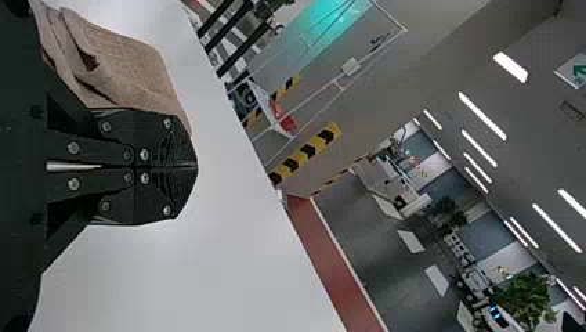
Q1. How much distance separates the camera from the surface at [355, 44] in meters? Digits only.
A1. 2.40

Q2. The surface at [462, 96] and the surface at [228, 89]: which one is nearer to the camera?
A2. surface at [228, 89]

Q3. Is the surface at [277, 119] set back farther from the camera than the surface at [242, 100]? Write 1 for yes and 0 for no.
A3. 0

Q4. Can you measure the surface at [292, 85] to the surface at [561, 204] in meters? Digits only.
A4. 5.76

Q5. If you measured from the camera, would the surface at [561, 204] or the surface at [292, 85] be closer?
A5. surface at [292, 85]

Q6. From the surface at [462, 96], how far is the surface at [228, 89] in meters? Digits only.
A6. 4.95

